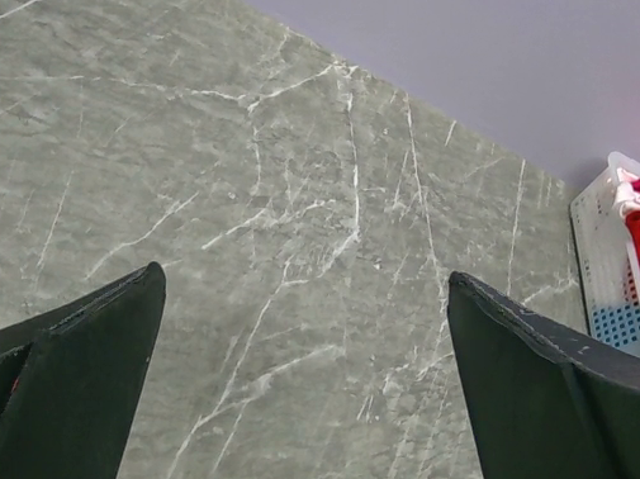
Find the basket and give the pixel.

(611, 262)

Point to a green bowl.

This photo doesn't show any green bowl.

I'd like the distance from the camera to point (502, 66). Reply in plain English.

Measured from the camera, point (502, 66) is 65.4 centimetres away.

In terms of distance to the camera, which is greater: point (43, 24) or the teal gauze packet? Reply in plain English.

This photo doesn't show any teal gauze packet.

